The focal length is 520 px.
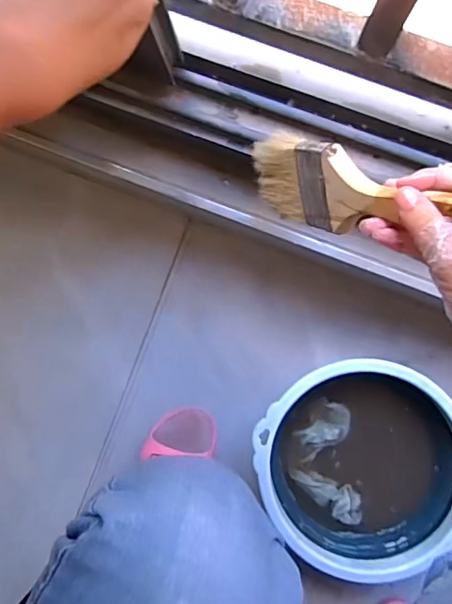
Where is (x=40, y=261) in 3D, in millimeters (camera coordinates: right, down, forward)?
(-258, -61, 708)

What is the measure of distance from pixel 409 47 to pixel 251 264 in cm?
32.5

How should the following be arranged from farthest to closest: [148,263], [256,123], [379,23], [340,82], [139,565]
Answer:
[148,263]
[340,82]
[256,123]
[379,23]
[139,565]

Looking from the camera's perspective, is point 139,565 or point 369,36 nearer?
point 139,565

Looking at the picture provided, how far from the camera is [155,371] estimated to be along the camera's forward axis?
68.7 cm

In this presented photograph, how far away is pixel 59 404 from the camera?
70.6cm

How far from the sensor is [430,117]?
1.747ft

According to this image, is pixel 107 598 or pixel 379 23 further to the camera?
pixel 379 23

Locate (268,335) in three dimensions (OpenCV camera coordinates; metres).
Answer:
(0.056, 0.040, 0.691)

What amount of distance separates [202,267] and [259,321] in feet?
0.340

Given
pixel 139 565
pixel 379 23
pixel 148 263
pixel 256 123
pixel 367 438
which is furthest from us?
pixel 148 263

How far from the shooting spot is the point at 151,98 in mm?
479

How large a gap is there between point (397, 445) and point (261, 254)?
281 millimetres

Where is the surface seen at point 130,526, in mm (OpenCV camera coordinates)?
(-57, 130, 315)

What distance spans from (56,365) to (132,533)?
439 millimetres

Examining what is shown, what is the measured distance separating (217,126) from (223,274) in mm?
240

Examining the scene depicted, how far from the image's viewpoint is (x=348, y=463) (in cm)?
62.7

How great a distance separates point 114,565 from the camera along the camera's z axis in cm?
31.0

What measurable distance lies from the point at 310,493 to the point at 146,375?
246mm

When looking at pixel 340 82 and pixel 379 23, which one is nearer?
pixel 379 23

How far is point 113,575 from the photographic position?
12.16 inches

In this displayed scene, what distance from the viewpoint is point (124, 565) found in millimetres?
308

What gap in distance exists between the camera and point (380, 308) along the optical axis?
0.642m
